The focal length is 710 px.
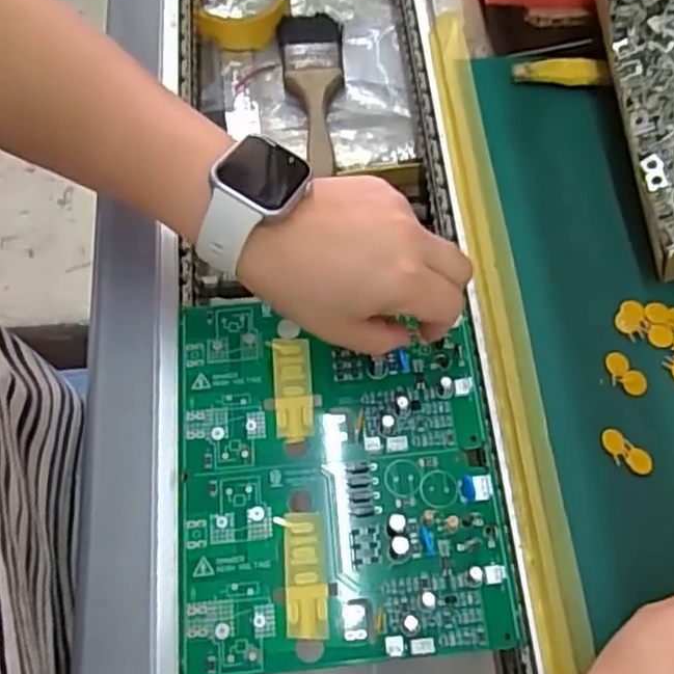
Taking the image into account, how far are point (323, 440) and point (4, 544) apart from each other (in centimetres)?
15.6

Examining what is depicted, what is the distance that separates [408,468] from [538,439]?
0.222ft

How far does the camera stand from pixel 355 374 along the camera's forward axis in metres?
0.39

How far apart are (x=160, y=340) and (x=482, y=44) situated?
0.28 meters

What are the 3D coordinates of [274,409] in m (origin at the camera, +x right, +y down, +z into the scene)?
(-0.033, 0.039, 0.385)

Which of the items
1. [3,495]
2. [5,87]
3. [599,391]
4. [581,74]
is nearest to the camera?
[3,495]

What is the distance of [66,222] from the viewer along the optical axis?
691mm

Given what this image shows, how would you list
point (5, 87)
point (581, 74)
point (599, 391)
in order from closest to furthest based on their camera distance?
point (5, 87)
point (599, 391)
point (581, 74)

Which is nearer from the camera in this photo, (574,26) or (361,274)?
(361,274)

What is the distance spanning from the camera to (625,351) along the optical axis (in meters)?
0.39

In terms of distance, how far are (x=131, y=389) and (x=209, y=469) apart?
3.15 inches

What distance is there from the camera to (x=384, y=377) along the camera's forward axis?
388mm

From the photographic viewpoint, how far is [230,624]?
0.34m

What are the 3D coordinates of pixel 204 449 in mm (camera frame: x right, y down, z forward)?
(-70, 59, 376)

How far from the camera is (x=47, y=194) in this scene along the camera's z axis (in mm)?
702

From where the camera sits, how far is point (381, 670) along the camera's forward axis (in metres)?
0.42

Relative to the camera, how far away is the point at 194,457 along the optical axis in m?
0.38

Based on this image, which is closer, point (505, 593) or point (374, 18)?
point (505, 593)

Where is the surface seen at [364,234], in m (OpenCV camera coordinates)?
(0.012, -0.045, 0.315)

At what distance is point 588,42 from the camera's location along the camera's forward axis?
46.5 centimetres

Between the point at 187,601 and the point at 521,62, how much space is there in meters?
0.38

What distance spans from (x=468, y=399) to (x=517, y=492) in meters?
0.06

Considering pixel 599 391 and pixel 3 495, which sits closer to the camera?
pixel 3 495
